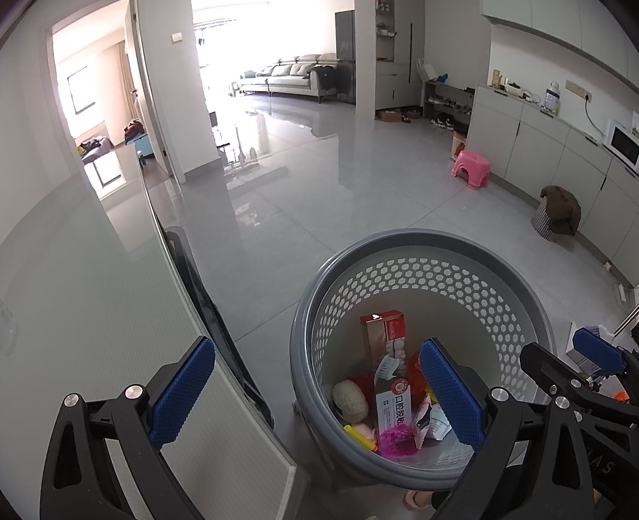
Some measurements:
From the spot at pixel column 237, row 184, how far is the desk at column 109, row 322 in m? Leave out the unit.
1.8
From the spot at pixel column 305, row 435, how far is the spot at pixel column 162, row 148 in m? Leave out the unit.
2.5
From the spot at pixel column 319, row 158, how far is the spot at pixel column 470, row 235 in m? Leave out the unit.
1.4
From the spot at pixel column 247, row 183, how far is the spot at pixel column 168, row 402 in m? Leave out the unit.
2.0
Tell me the distance from the viewpoint to the spot at pixel column 237, row 184. (in m) Leave out the unit.
1.8
For the spot at pixel column 305, row 435 and the desk at column 109, row 322, whose distance to the camera is larger?
spot at pixel column 305, row 435
Which one's nearer, the spot at pixel column 470, row 235 or the spot at pixel column 247, row 183?
spot at pixel column 470, row 235
the camera and the spot at pixel column 319, row 158 less than 4 meters apart? Answer yes or no.
yes
